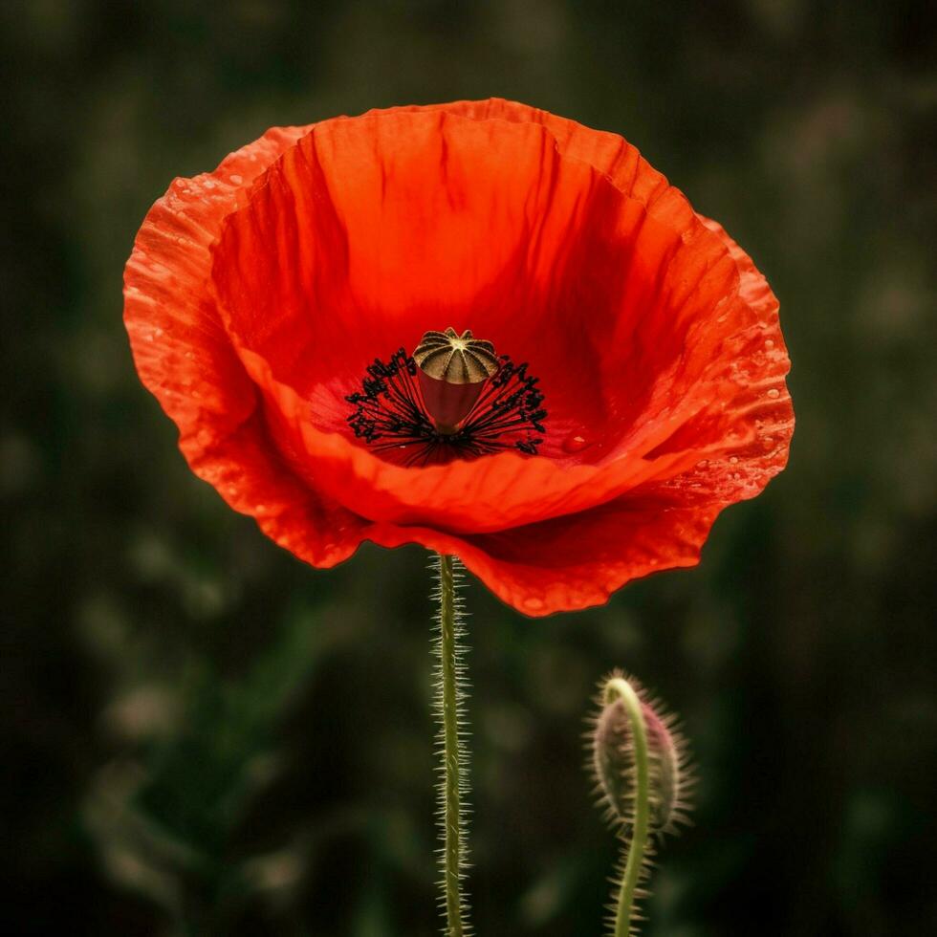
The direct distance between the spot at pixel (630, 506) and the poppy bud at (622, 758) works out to 27mm.
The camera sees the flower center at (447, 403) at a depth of 236mm.
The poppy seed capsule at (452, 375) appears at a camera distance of 230mm.
